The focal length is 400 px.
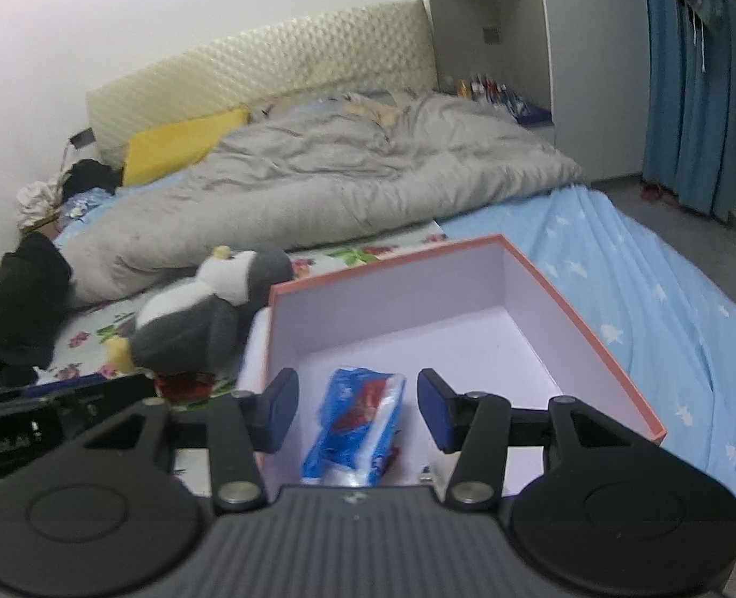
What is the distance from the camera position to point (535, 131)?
1.632m

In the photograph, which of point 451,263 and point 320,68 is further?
point 320,68

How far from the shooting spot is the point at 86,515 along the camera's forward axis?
4.6 cm

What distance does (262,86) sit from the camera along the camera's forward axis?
5.607 feet

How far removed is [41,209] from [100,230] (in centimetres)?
108.5

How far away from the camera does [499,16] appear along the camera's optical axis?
5.382 ft

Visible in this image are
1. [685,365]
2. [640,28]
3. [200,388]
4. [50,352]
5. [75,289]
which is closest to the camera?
[685,365]

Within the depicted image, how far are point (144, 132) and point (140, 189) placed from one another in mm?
433

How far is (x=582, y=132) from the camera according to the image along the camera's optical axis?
1668 millimetres

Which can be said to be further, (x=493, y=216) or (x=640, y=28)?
(x=640, y=28)

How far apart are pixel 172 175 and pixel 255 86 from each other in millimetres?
614

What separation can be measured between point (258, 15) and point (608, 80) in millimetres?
1784

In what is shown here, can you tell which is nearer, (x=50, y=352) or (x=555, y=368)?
(x=555, y=368)

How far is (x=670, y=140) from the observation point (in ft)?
5.216

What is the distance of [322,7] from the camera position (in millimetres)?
1582

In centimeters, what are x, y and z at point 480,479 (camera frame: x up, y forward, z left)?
(-3.3, 6.6, -2.1)

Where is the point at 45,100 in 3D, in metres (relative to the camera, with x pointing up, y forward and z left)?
(1.101, 1.473, 1.809)

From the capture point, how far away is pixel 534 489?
0.060 meters

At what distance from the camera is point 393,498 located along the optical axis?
0.061 meters

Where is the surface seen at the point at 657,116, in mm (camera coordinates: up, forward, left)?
(981, 1592, -1609)

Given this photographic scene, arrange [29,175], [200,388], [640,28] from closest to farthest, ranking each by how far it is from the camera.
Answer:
[200,388] → [640,28] → [29,175]

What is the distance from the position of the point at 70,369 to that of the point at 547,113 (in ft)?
6.631

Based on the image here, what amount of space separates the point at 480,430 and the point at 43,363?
33.56 inches
